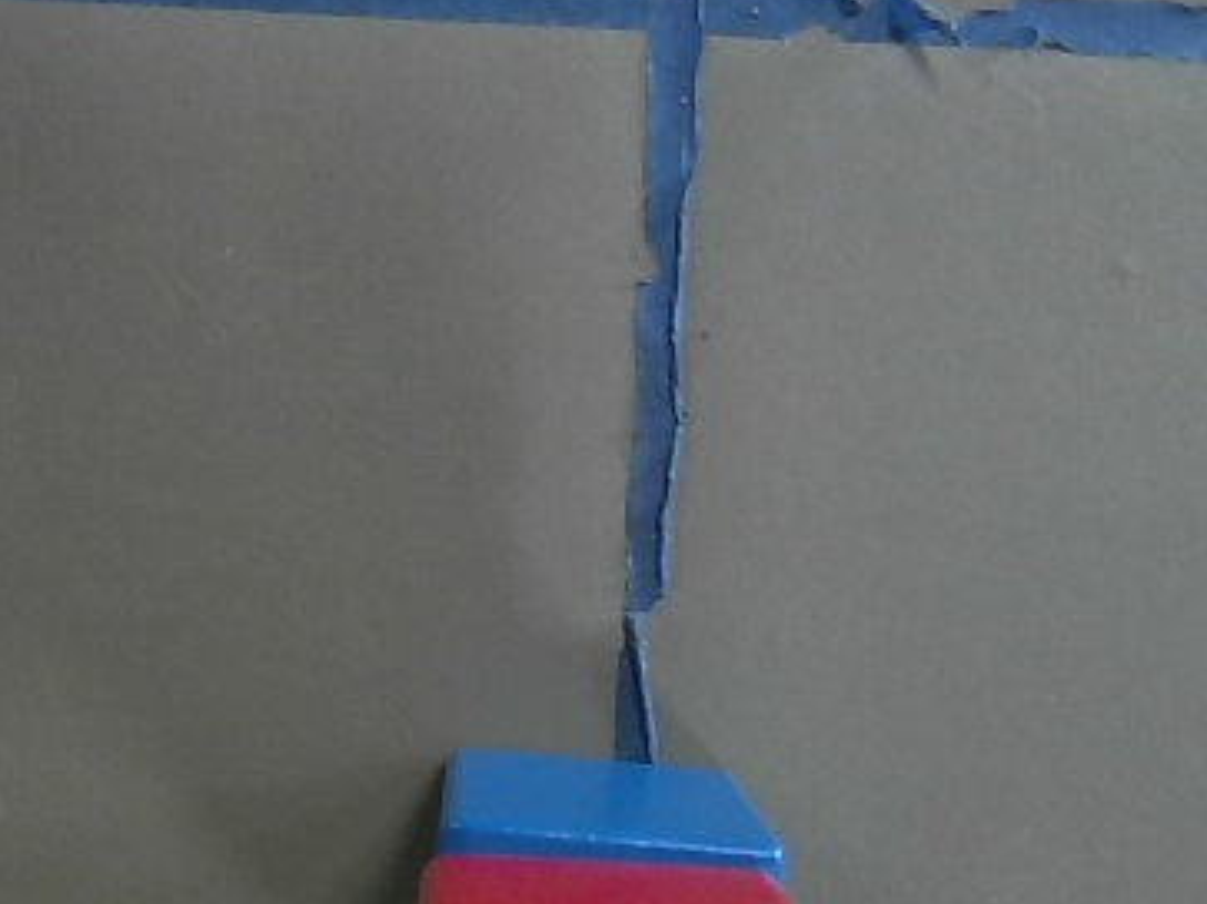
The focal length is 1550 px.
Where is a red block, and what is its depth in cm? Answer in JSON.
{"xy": [477, 895], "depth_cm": 20.6}
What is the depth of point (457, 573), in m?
0.27
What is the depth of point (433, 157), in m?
0.27
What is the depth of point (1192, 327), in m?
0.27
